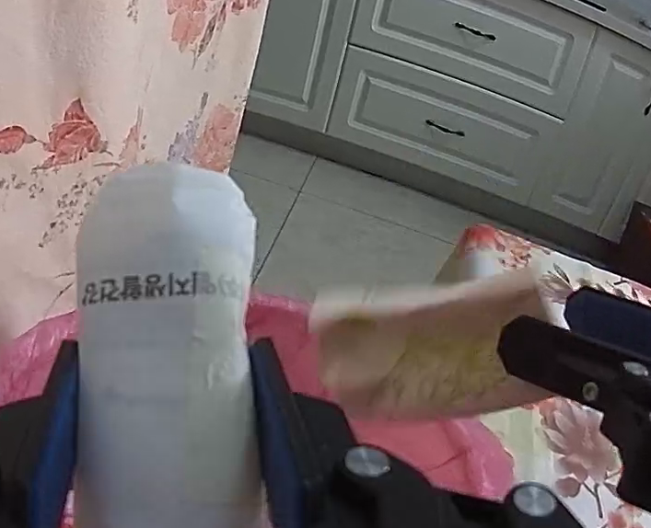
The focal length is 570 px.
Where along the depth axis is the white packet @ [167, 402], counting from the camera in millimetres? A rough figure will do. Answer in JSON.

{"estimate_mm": 101}

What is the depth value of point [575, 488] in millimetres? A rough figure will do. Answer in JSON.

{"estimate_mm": 360}

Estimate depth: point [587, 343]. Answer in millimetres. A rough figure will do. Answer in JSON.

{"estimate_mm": 152}

